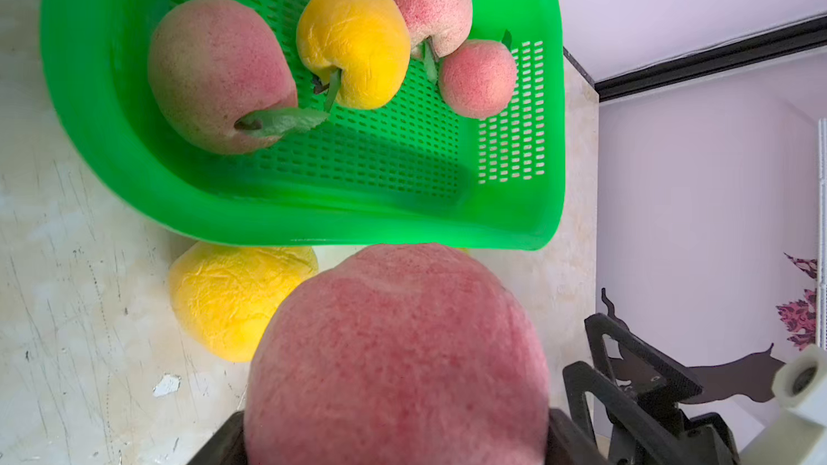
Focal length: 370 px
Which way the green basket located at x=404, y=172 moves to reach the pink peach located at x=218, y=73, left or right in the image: left.
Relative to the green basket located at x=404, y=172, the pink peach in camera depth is closer.
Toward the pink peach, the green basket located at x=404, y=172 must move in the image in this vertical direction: up.
